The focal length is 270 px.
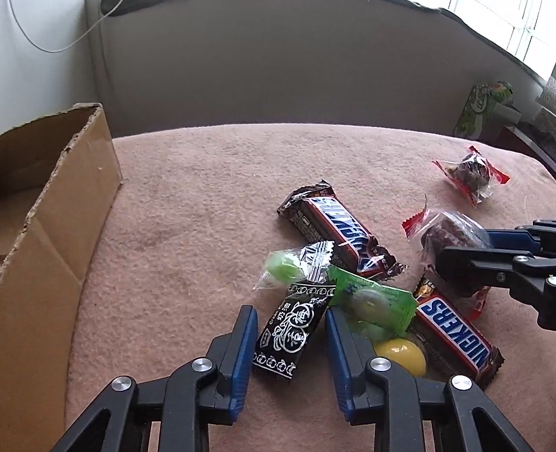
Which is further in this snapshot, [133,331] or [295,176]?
[295,176]

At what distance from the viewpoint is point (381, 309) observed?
0.109 m

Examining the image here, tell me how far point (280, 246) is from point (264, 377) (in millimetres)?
73

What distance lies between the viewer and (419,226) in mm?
136

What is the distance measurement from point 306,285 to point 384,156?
0.530ft

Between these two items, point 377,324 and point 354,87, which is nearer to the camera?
point 377,324

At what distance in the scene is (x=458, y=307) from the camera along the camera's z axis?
114 millimetres

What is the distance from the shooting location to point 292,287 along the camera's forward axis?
0.396 ft

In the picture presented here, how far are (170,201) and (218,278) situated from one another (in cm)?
6.8

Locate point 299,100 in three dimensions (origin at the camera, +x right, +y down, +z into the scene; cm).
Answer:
(5.2, -32.5, 65.1)

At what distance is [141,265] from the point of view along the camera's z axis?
0.139 metres

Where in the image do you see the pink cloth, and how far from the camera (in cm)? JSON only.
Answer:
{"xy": [190, 197], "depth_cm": 17.4}

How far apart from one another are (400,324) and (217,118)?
66.6 centimetres

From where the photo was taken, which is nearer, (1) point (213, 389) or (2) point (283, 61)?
(1) point (213, 389)

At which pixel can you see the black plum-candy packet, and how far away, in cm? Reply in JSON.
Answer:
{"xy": [292, 334], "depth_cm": 10.6}

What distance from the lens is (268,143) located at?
0.221m

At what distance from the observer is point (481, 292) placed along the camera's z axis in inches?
4.50

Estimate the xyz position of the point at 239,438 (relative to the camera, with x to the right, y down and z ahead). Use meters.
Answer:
(-0.017, 0.086, 0.086)

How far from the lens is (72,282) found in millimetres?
110
